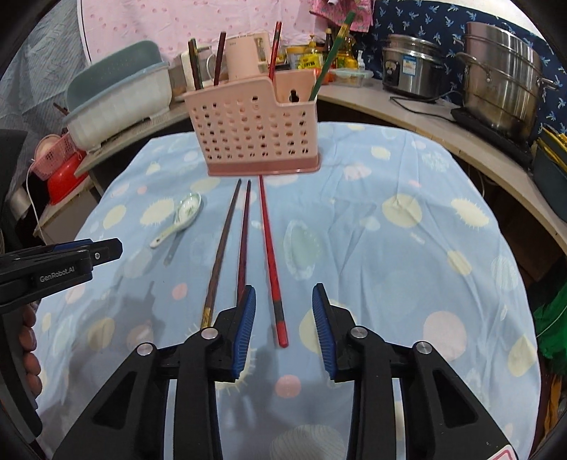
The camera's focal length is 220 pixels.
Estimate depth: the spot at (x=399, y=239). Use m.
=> About 0.207 m from the camera.
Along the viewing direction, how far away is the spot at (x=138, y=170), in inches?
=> Roughly 15.4 in.
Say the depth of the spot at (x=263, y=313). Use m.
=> It's 0.179 m away.
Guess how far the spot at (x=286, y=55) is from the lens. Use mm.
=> Roughly 793 mm.
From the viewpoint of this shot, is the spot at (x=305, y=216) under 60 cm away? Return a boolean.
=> true
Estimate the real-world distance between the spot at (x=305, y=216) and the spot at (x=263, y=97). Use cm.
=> The distance is about 15.8 cm.
